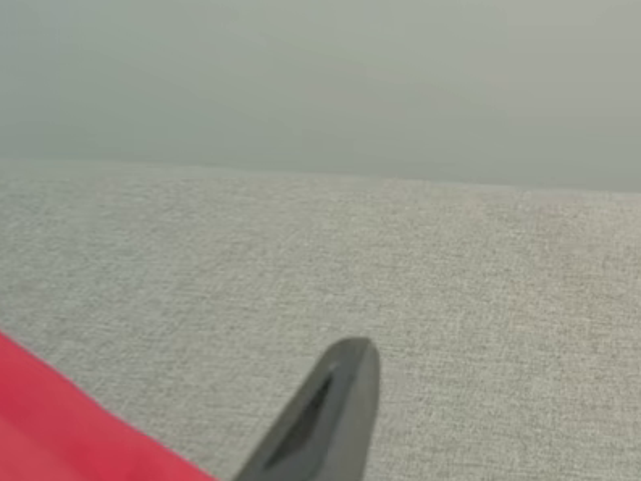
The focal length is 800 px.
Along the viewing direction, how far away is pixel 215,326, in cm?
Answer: 32.0 centimeters
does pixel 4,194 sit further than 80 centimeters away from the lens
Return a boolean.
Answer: false
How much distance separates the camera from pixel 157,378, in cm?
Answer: 29.6 centimeters
